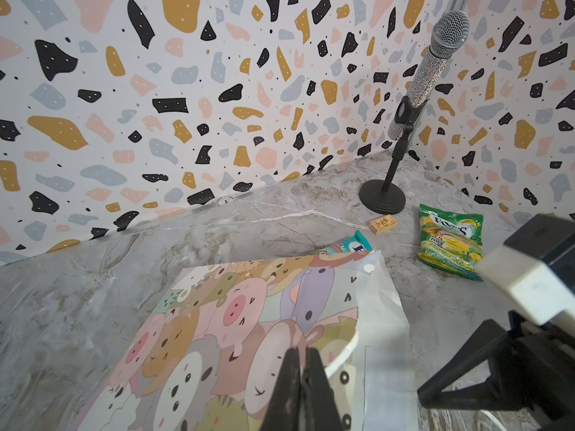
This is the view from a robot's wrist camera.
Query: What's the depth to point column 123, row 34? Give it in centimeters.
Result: 36.8 centimeters
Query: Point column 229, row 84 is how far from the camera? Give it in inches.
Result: 18.5 inches
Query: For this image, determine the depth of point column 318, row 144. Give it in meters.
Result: 0.654 meters
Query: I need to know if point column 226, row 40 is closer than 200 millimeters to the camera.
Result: nope
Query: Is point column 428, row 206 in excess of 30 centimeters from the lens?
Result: yep
